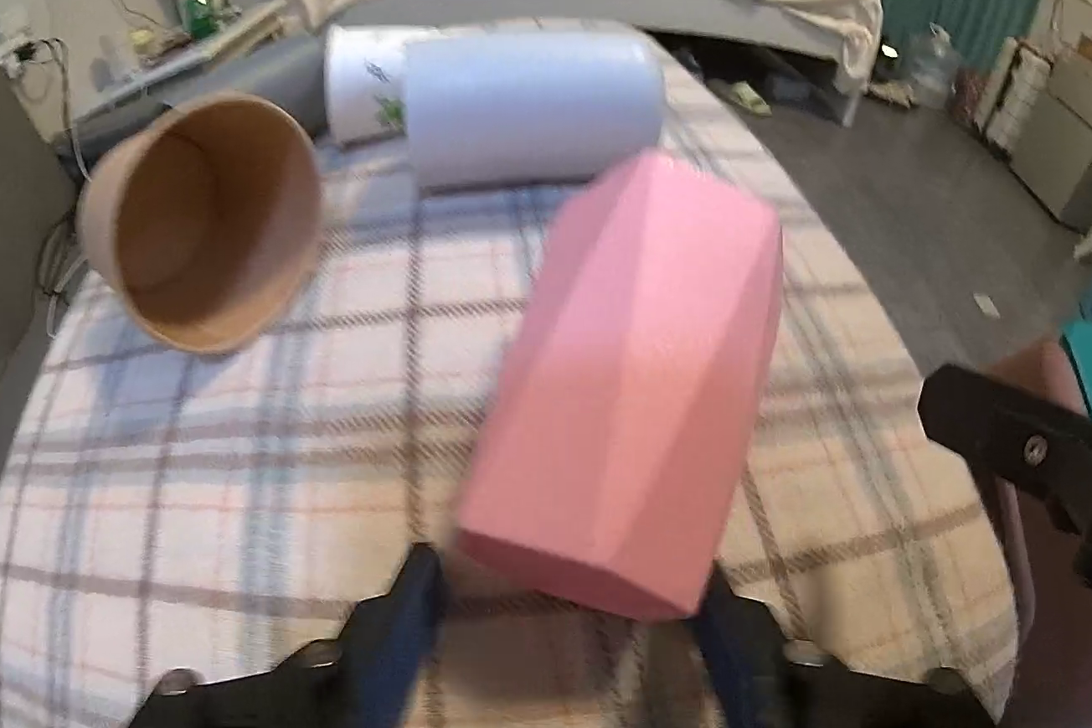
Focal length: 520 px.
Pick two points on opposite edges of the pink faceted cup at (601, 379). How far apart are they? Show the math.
Actual size: about 5.1 cm
Opposite edges: (508, 349), (753, 428)
Size in pixels = sqrt((753 - 508)^2 + (428 - 349)^2) = 257 px
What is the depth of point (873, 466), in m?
0.142
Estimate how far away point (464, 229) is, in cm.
19.6
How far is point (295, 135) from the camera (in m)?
0.143
